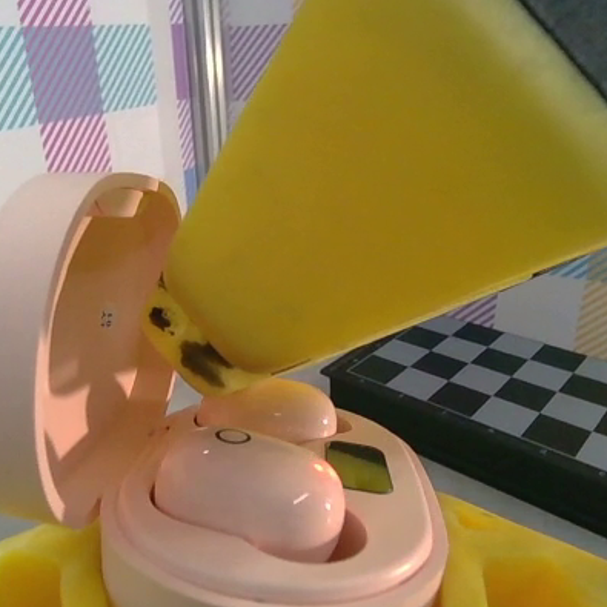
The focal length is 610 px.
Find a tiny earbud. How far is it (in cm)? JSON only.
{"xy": [255, 487], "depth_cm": 6.1}
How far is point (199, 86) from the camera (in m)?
0.768
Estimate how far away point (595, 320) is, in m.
0.648
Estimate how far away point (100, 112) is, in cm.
65.5
